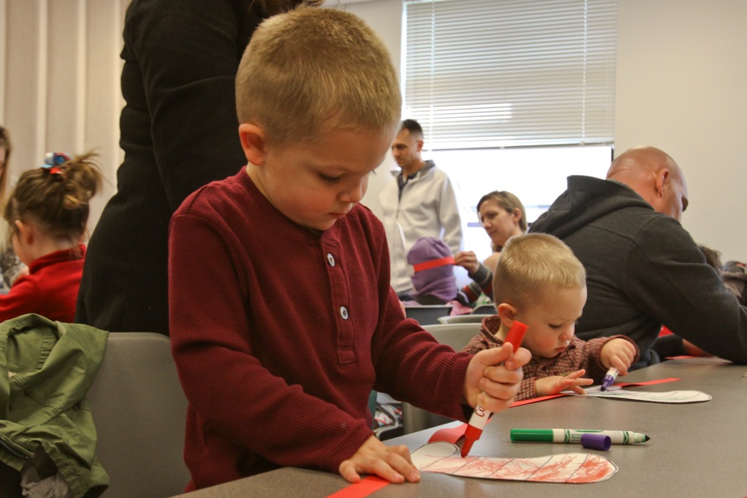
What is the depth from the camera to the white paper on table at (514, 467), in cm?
81.4
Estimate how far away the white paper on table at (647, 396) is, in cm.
139.6
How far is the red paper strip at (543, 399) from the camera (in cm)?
136.2
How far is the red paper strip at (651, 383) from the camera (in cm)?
164.7
